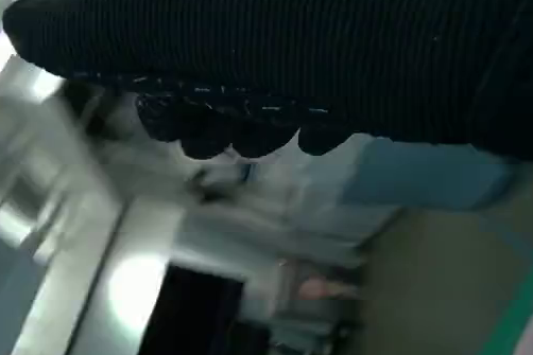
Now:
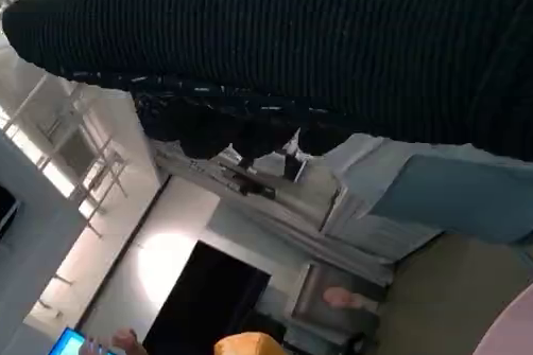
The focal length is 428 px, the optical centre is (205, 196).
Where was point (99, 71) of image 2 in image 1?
on the gripper
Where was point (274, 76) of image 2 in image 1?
on the gripper
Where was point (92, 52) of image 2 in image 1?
on the gripper
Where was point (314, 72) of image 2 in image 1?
on the gripper
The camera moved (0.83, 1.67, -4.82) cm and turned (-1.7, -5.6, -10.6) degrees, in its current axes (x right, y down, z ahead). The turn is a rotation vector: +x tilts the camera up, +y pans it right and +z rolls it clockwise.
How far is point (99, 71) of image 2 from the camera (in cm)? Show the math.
Match in image 1: it moves with the camera, so can't triangulate
Depth by eye ≈ 9.7 cm
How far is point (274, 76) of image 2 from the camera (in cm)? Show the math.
Match in image 1: it moves with the camera, so can't triangulate
Depth by eye ≈ 8.3 cm
